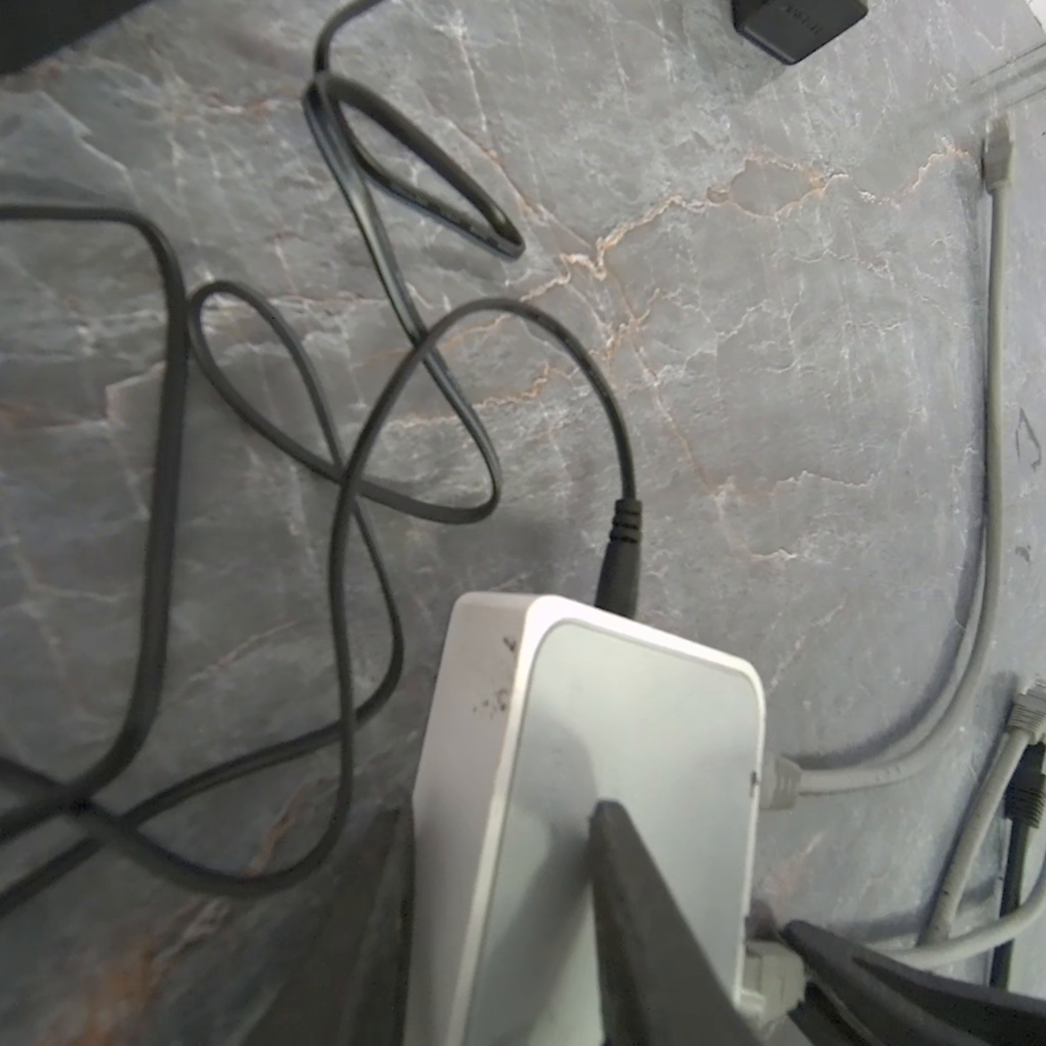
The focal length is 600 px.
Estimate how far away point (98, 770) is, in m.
0.079
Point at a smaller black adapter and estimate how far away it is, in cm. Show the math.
Location: (788, 12)
Opposite edges: (733, 20), (858, 20)
Apparent size = 858 - 733 = 125 px
True size ≈ 3.9 cm
Depth = focal length · true size / apparent size = 600 · 3.9 / 125 = 18.7 cm
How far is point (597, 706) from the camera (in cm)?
9.9
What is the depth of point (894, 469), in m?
0.232
